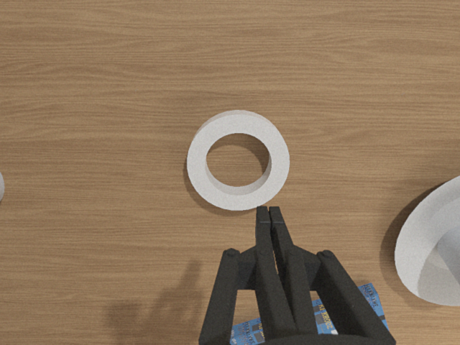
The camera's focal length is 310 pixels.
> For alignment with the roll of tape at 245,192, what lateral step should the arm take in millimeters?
Left: 5 mm.
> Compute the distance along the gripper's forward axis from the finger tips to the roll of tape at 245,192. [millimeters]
169 mm.
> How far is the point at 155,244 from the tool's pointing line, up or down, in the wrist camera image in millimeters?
Down: 152 mm.
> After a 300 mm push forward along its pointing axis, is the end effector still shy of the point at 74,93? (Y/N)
N.
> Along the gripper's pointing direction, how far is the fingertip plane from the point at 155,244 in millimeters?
187 mm.
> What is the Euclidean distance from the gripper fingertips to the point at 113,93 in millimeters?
246 mm.
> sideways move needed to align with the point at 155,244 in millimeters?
Left: 124 mm.
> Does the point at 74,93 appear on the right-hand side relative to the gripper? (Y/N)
N.
